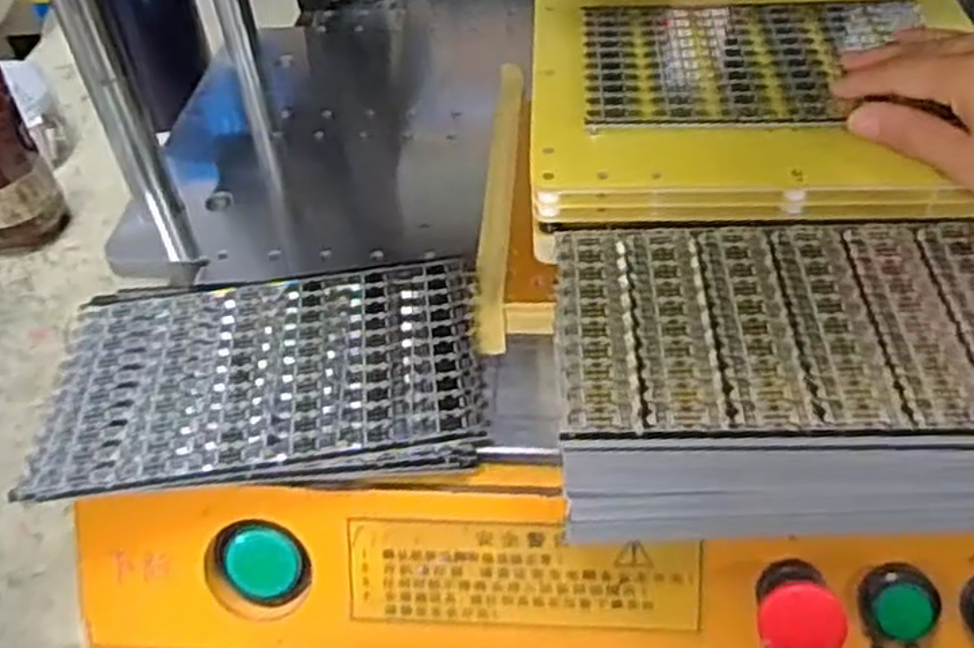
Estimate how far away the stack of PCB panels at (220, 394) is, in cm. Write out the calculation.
Endpoints: (36, 431), (487, 388)
True size ≈ 22.1 cm
Size in pixels = √((487 − 36)² + (431 − 388)²) = 453 px
Focal length ≈ 910 px
Depth = focal length × true size / size in pixels = 910 × 22.1 / 453 = 44.4 cm
